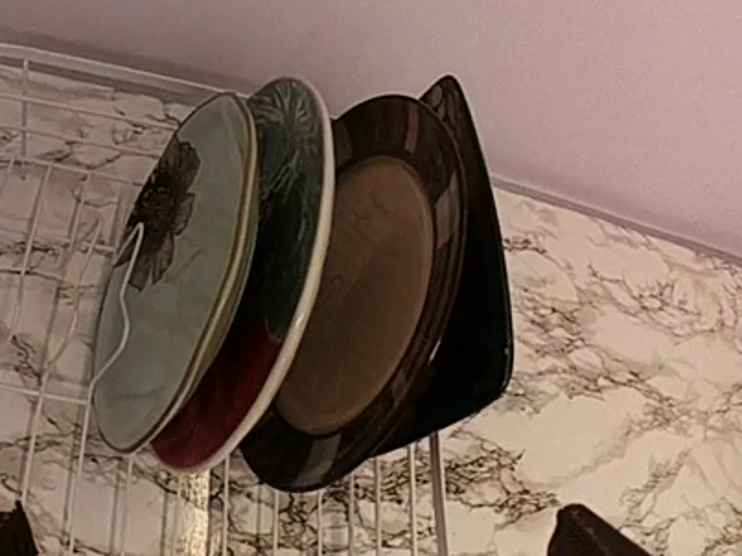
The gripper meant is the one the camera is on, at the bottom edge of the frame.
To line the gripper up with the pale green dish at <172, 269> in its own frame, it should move 5.6 centimetres left and 5.5 centimetres down.
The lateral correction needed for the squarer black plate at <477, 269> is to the right.
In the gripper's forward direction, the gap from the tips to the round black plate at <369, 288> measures 20.3 centimetres.
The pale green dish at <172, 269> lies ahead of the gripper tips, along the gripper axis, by 20.1 centimetres.
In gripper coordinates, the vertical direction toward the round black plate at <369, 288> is down.
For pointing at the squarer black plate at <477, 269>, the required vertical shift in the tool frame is down.
